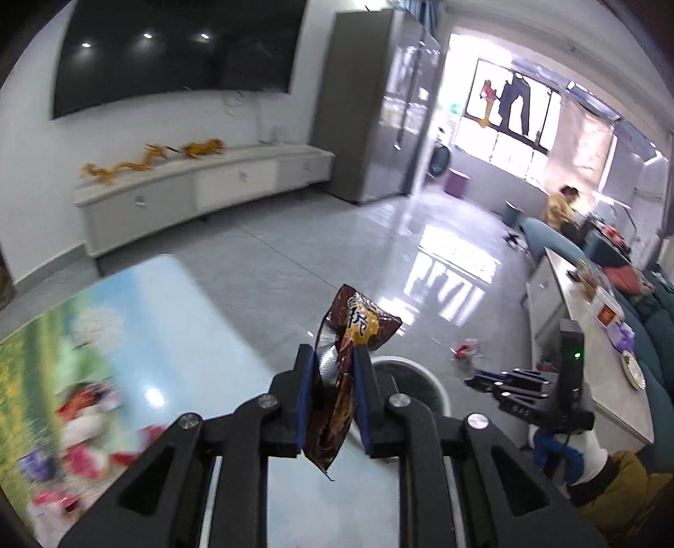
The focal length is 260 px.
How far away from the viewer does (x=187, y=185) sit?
1.11 meters

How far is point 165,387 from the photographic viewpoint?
0.23m

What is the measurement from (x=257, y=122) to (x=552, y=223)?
142.49 inches

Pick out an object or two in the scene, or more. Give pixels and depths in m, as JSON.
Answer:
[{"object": "brown snack wrapper", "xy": [349, 363], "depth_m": 0.109}]

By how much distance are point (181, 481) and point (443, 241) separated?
2109 mm

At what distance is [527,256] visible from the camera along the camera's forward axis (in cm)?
221.4

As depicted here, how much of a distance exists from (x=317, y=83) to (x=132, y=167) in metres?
1.59

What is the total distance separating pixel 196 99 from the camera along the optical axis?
1059 millimetres

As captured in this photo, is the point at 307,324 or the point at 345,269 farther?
the point at 345,269

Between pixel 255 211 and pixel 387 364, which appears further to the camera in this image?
pixel 255 211

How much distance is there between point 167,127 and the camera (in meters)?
1.03

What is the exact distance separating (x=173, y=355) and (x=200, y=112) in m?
1.53

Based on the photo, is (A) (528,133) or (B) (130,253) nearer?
(B) (130,253)

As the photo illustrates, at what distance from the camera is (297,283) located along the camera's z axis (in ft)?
3.82

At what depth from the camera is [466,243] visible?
2011 mm

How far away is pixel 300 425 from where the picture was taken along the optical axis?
7.3cm

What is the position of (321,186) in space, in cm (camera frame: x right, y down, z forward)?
(-10.4, -86.3, 218.1)

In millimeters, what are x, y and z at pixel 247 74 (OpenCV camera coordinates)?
(-533, -1306, 1157)
